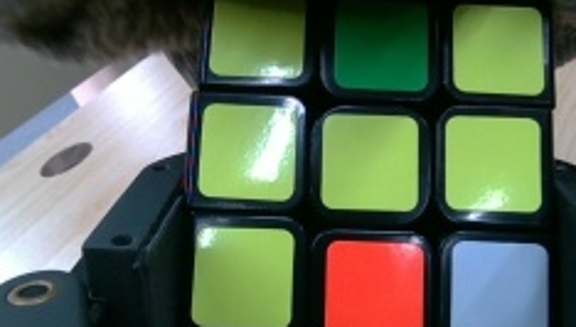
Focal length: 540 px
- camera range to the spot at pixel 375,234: 9 centimeters.
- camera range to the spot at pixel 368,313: 8 centimeters.
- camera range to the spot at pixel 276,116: 9 centimeters.
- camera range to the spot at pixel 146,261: 7 centimeters.
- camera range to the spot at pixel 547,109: 9 centimeters.
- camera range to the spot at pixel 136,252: 7 centimeters.
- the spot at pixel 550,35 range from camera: 9 centimeters.
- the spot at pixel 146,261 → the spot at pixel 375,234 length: 4 centimeters.
